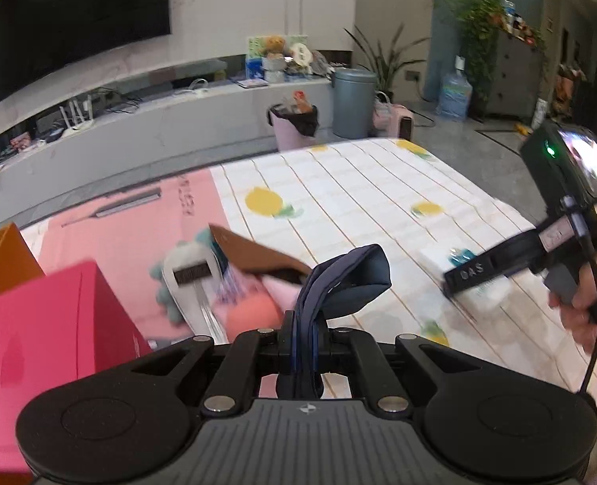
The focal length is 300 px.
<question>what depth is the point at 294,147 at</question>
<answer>137.0 cm</answer>
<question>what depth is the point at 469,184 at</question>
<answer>43.7 cm</answer>
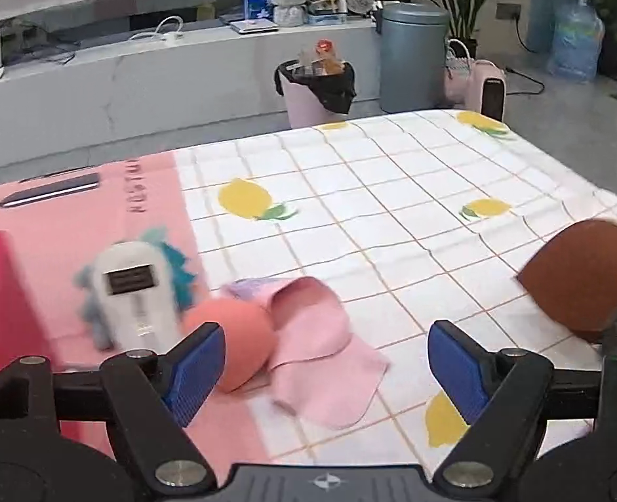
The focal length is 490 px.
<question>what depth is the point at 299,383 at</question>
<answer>27.1 cm</answer>
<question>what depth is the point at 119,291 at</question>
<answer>29.4 cm</answer>
